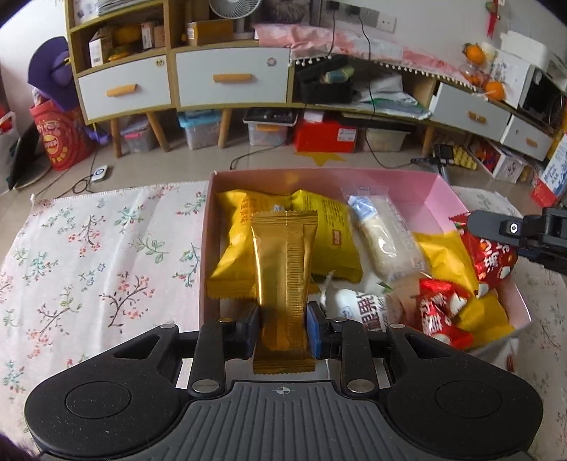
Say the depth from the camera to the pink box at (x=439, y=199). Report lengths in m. 0.263 m
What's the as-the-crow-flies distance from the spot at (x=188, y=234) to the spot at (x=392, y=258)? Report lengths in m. 0.183 m
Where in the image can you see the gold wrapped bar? (x=284, y=270)
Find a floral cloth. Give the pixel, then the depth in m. (x=99, y=262), 0.209 m
